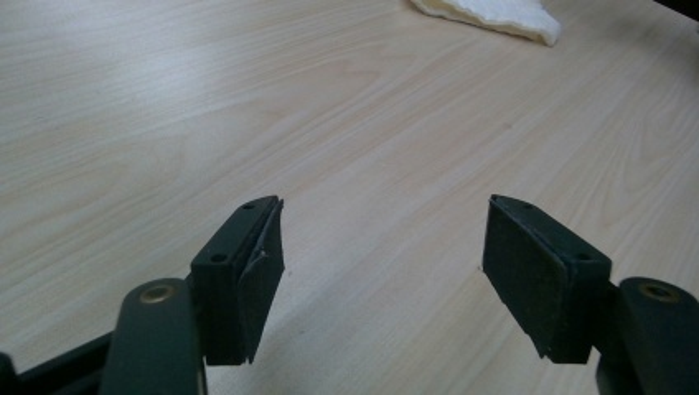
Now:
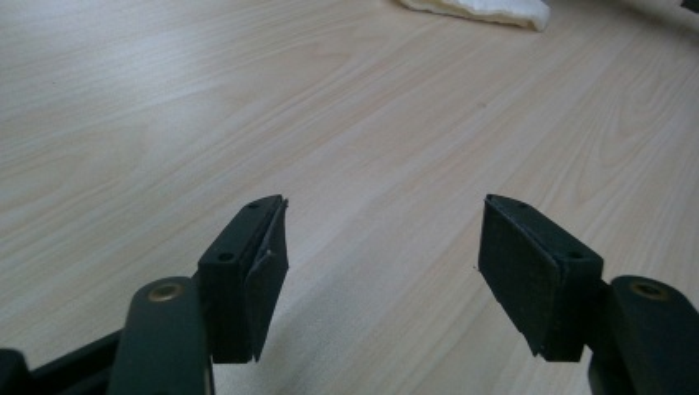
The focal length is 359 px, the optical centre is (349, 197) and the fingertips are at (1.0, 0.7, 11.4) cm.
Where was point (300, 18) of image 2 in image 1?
[331, 35]
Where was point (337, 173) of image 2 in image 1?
[369, 189]
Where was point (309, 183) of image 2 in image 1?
[343, 198]
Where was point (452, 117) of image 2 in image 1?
[477, 136]
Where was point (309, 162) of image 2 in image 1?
[342, 177]
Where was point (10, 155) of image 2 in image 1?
[59, 162]
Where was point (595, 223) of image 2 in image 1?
[622, 246]
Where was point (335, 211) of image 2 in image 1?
[368, 226]
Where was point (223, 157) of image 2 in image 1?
[260, 169]
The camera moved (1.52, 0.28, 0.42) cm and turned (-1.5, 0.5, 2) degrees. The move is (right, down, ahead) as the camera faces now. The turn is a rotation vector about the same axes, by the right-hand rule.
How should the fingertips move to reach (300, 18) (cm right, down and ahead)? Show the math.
Match in image 1: (331, 35)
Lens distortion: small
Without the rotation = (331, 35) rotated by (1.5, -0.5, -2) degrees = (322, 24)
Shift in x = 322 − 300 = 22 px
Pixels from centre = 322 − 349 = -27 px
Depth = (focal length × move right − pixels from centre × move ahead) ÷ shift = (359 × 1.52 − (-27) × 0.42) ÷ 22 = (545.68 − (-11.34)) ÷ 22 = 557.02 ÷ 22 = 25.3 cm
Right of the camera = (x − centre x) × depth ÷ focal length = (300 − 349) × 25.3 ÷ 359 = -3.5 cm
Down from the camera = (y − centre y) × depth ÷ focal length = (18 − 197) × 25.3 ÷ 359 = -12.6 cm
From the fingertips = (right, down, depth) − fingertips = (-3.5, -12.6, 25.3) − (1.0, 0.7, 11.4) = (-4.5, -13.3, 13.9) cm
Would the fingertips close on that exact spot? no
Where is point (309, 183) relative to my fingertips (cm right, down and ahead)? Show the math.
Match in image 1: (343, 198)
Lens distortion: small
Without the rotation = (343, 198) rotated by (1.5, -0.5, -2) degrees = (340, 189)
Shift in x = 340 − 309 = 31 px
Pixels from centre = 340 − 349 = -9 px
Depth = (focal length × move right − pixels from centre × move ahead) ÷ shift = (359 × 1.52 − (-9) × 0.42) ÷ 31 = (545.68 − (-3.78)) ÷ 31 = 549.46 ÷ 31 = 17.7 cm
Right of the camera = (x − centre x) × depth ÷ focal length = (309 − 349) × 17.7 ÷ 359 = -2.0 cm
Down from the camera = (y − centre y) × depth ÷ focal length = (183 − 197) × 17.7 ÷ 359 = -0.7 cm
From the fingertips = (right, down, depth) − fingertips = (-2.0, -0.7, 17.7) − (1.0, 0.7, 11.4) = (-3.0, -1.4, 6.3) cm
Would the fingertips close on that exact spot? no
